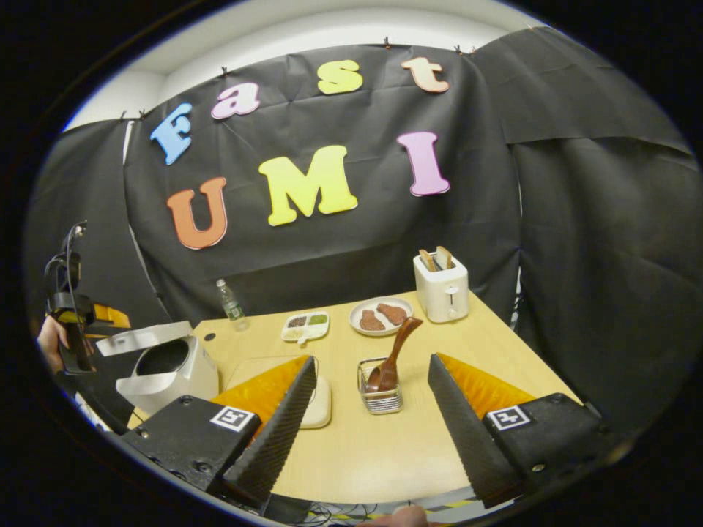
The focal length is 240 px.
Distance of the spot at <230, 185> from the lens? 828 mm
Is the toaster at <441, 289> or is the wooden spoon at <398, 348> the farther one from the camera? The toaster
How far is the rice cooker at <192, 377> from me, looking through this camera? 354 mm
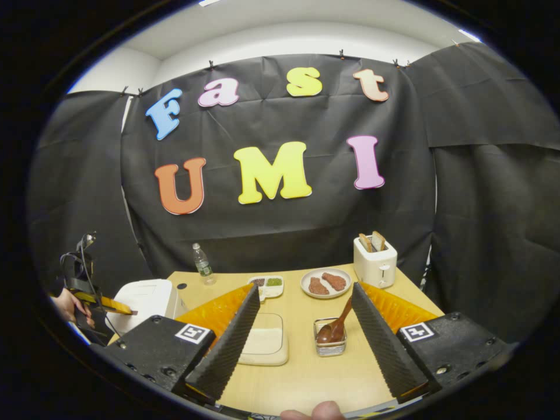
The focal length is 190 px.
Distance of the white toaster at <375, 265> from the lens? 550 mm
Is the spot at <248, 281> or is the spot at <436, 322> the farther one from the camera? The spot at <248, 281>
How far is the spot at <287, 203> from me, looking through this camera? 901 mm
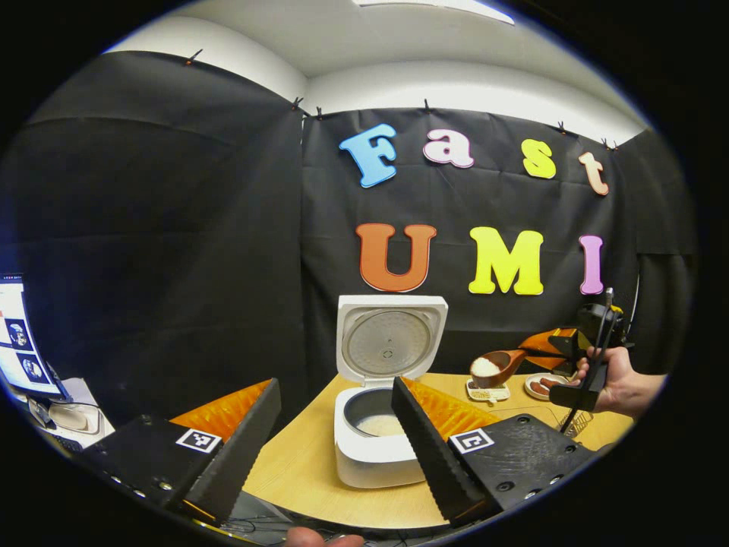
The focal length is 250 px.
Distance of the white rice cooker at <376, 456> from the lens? 234 mm
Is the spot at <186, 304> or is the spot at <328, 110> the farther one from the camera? The spot at <328, 110>
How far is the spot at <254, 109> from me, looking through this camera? 671 mm
